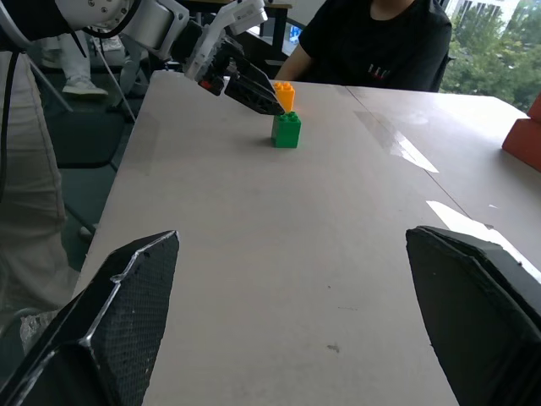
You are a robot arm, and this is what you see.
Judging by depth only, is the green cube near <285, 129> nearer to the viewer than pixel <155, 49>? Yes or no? No
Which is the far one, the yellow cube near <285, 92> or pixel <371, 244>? The yellow cube near <285, 92>
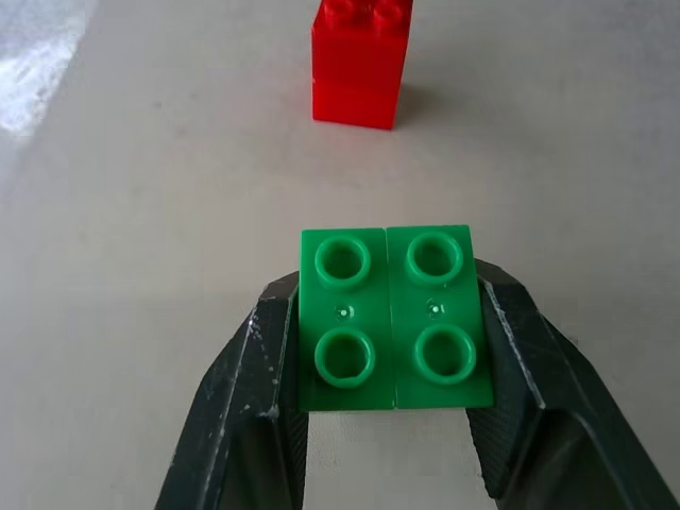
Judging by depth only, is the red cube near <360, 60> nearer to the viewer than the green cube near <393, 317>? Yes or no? No
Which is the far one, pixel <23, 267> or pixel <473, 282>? Pixel <23, 267>
